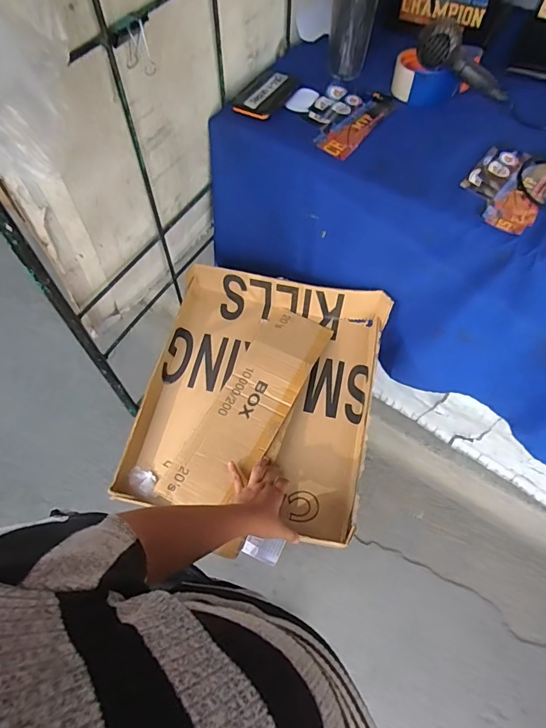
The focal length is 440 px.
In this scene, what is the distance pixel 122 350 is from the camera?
1.620 meters

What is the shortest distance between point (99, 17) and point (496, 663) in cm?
156.7

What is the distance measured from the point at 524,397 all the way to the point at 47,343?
1726 millimetres

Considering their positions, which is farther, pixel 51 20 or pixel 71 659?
pixel 51 20

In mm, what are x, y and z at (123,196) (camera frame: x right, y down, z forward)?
(-228, -255, 668)

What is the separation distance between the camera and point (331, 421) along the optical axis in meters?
0.827

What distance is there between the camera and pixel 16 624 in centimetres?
15.3

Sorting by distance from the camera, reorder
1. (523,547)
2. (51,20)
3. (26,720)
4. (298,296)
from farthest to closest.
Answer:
(523,547), (298,296), (51,20), (26,720)

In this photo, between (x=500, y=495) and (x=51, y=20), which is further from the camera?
(x=500, y=495)

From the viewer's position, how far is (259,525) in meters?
0.602

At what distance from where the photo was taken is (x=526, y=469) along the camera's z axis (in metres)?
1.069

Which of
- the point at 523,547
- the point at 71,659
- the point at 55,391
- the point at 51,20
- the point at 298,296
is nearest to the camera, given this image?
the point at 71,659

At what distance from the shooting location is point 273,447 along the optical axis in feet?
2.502

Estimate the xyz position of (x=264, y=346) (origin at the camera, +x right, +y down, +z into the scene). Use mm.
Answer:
(-16, -35, 863)

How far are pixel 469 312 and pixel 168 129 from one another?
56.8 cm

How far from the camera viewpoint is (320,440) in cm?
81.1

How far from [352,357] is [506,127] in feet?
1.521

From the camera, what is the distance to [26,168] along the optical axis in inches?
19.78

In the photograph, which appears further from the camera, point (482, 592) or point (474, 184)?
point (482, 592)

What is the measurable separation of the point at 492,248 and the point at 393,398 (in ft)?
2.179

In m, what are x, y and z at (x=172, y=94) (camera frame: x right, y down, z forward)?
(-0.148, -0.398, 0.648)

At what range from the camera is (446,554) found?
51.87 inches

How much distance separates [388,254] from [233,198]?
31.9cm
